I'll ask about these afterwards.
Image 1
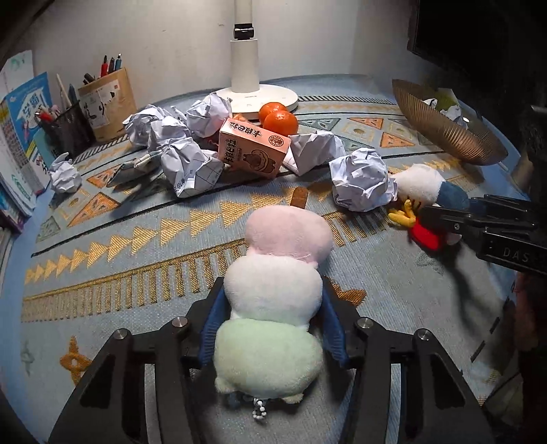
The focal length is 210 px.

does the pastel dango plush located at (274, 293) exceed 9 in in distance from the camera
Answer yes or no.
no
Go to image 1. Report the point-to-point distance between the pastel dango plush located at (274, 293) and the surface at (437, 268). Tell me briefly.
~5.6 in
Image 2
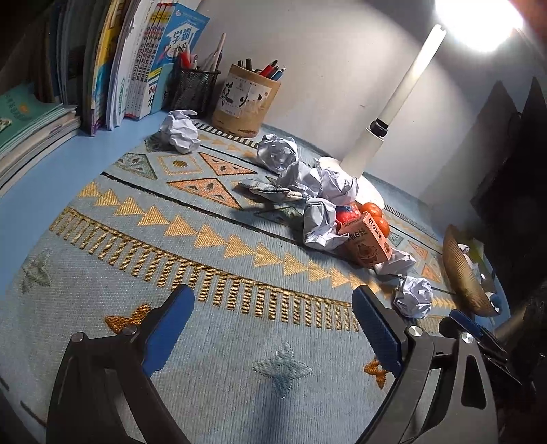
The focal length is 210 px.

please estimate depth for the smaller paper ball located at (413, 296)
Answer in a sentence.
I'd estimate 7.5 in.
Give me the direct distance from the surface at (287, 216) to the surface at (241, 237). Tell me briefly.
Roughly 2.8 in in a straight line.
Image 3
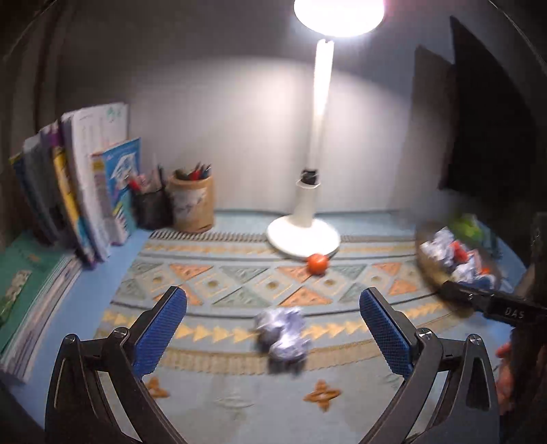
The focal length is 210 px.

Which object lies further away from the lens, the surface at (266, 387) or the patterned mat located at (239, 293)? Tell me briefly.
The patterned mat located at (239, 293), by depth.
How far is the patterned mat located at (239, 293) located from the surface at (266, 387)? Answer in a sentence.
My estimate is 6.1 in.
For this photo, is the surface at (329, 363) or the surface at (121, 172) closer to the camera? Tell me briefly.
Should be the surface at (329, 363).
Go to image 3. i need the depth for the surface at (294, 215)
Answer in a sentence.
That's 18.4 in.
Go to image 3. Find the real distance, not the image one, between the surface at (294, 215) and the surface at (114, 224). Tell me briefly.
Straight line: 15.7 in.
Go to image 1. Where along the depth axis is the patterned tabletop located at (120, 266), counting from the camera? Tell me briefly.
Roughly 5.2 in.
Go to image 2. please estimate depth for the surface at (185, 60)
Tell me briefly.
About 10.3 in from the camera.
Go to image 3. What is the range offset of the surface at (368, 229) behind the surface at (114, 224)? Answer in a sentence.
The surface at (368, 229) sits 6.6 in further back.
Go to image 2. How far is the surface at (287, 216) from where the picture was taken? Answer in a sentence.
I'd say 9.6 in.
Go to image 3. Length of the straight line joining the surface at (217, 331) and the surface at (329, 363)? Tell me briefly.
approx 6.1 in
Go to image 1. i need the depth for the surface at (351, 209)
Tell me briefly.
6.2 in, roughly.
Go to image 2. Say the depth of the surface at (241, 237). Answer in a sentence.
It's 7.6 in away.
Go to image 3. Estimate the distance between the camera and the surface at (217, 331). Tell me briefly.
Maybe 10.1 in.
